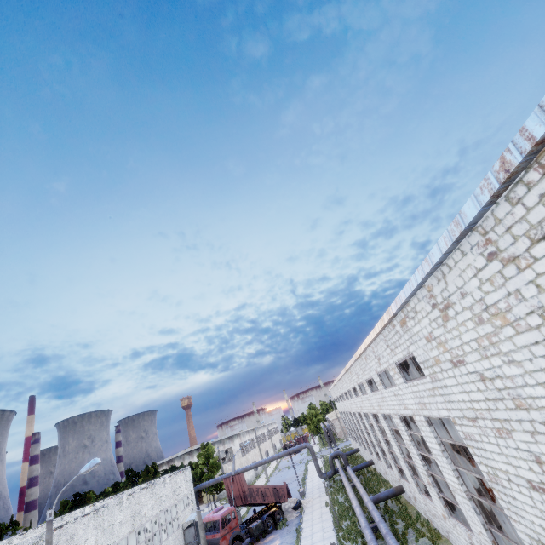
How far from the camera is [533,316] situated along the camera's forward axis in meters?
5.37

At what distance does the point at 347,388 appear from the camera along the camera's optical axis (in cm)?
3350

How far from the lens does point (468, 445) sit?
9.66 meters

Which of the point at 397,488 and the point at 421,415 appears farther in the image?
the point at 397,488

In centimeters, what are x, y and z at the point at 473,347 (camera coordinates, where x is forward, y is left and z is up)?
(750, -552, -207)

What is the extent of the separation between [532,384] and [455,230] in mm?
3763

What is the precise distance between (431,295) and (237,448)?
62.0 m

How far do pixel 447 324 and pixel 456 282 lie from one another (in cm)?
173

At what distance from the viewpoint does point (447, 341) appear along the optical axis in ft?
28.1

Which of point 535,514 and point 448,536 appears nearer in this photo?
point 535,514

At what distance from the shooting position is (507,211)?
5.11 m

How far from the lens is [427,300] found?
8.88 meters

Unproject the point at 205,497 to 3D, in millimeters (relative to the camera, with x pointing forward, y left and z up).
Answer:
(54188, 13293, -44789)

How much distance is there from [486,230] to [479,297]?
1819mm

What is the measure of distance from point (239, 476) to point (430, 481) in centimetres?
2014

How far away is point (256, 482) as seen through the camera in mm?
57844

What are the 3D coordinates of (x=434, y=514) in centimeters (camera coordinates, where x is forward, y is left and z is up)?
(1675, -997, -1489)

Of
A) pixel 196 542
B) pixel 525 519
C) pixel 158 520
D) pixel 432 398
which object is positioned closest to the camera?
pixel 525 519

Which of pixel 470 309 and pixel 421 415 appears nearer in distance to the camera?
pixel 470 309

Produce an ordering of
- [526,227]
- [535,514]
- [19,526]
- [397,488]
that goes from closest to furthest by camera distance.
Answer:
1. [526,227]
2. [535,514]
3. [397,488]
4. [19,526]

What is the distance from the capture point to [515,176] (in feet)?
15.3

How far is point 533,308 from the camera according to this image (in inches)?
209

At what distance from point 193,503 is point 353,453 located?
25.3m
